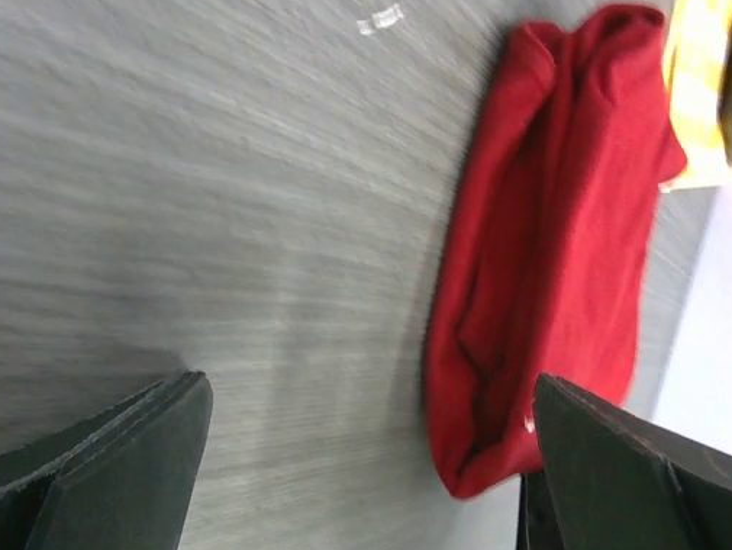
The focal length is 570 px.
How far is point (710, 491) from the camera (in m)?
0.072
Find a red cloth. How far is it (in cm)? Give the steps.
Pixel: (574, 151)
Edges: (494, 484), (615, 4)
Apparent span = √((615 − 494)² + (484 − 4)²) = 495 px
Real span ≈ 20.1 cm
Distance from the camera = focal length × real span ÷ apparent span = 570 × 20.1 ÷ 495 = 23.1 cm
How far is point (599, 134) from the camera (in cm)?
21.7
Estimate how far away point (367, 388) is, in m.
0.216
